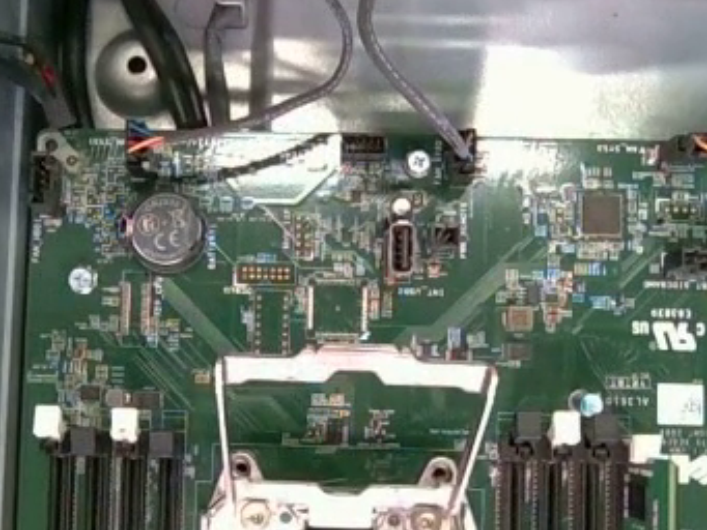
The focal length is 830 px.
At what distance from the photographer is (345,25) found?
0.728ft

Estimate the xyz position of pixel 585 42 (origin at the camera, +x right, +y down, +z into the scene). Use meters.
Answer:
(0.070, -0.067, 0.264)

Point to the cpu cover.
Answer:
(353, 363)

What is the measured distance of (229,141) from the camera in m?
0.238

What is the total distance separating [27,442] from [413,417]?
10.8cm

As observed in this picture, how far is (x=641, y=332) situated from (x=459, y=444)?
0.060m

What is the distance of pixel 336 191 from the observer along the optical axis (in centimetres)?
23.7

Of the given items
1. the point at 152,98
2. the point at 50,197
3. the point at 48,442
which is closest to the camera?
the point at 48,442

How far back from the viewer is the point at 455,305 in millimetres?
234

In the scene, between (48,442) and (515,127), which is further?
(515,127)

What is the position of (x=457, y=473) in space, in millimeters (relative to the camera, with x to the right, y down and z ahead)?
(28, 57, 224)

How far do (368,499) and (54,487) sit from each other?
8.6 cm

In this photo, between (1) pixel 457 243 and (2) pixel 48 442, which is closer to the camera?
(2) pixel 48 442

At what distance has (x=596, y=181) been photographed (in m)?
0.242

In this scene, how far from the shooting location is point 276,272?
23.3 centimetres

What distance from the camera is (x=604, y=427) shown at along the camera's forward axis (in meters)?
0.212

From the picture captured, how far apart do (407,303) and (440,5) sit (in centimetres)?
9.5

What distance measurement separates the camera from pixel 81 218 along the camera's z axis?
0.232 meters
